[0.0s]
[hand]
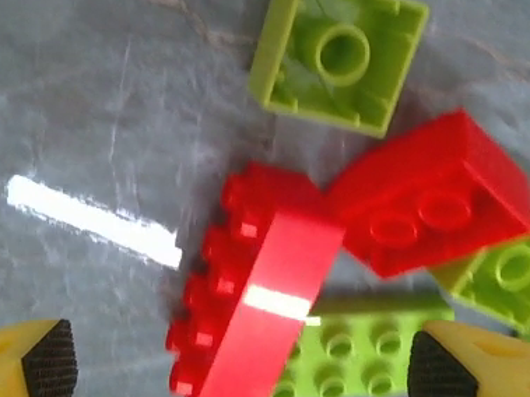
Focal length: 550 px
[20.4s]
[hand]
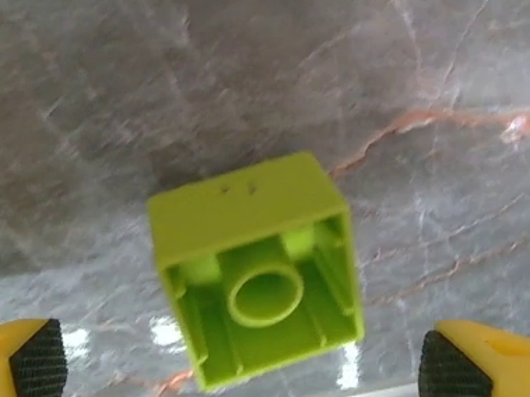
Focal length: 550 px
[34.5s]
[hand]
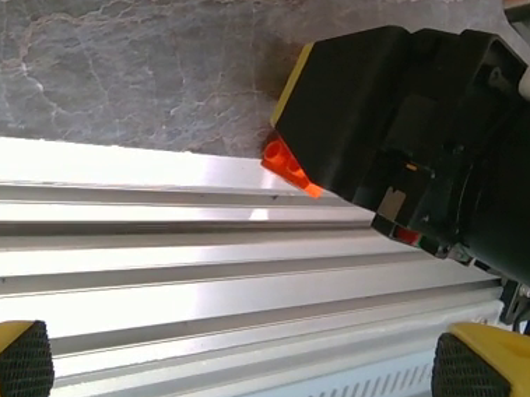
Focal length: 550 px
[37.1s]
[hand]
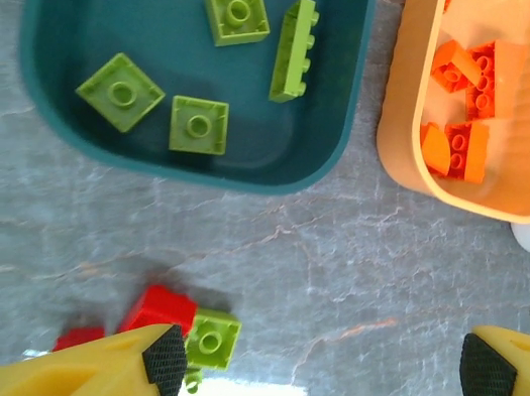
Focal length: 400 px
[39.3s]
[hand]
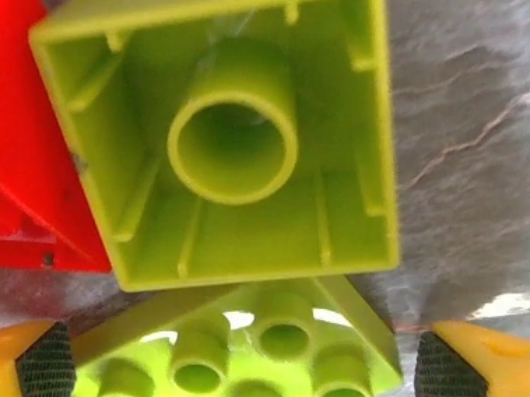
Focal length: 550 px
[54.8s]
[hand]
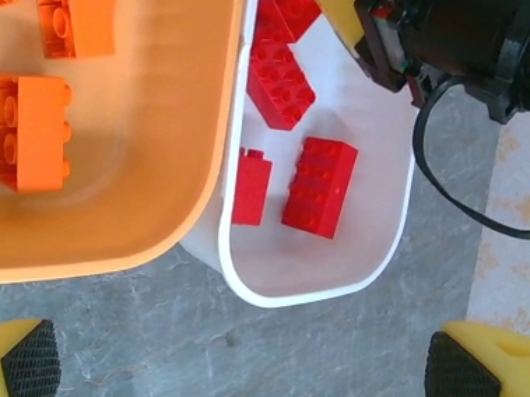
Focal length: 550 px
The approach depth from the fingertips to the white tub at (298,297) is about 16.4 cm.
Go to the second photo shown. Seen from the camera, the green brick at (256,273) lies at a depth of 9.0 cm.
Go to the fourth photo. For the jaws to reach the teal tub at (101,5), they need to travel 13.0 cm left, 7.3 cm up and 18.4 cm forward.
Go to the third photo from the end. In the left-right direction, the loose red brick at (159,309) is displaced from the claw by 9.4 cm left.
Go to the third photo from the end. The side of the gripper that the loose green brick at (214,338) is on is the left.
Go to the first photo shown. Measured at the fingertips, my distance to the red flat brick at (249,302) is 3.8 cm.
